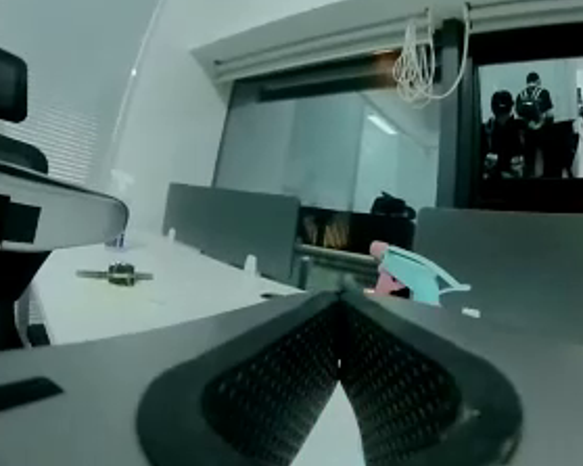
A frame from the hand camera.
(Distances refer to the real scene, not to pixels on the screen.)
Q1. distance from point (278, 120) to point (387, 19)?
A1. The estimated distance from point (387, 19) to point (278, 120) is 995 millimetres.

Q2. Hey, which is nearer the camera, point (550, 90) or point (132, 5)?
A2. Of point (132, 5) and point (550, 90), the one nearer the lens is point (550, 90).

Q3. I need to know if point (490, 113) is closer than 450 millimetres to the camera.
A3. Nope

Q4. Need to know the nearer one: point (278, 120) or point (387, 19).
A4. Comparing how far point (278, 120) and point (387, 19) are from the camera, the nearer is point (387, 19).

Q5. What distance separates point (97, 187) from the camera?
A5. The camera is separated from point (97, 187) by 1469 millimetres.

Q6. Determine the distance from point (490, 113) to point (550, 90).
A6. The real-world distance between point (490, 113) and point (550, 90) is approximately 265 millimetres.

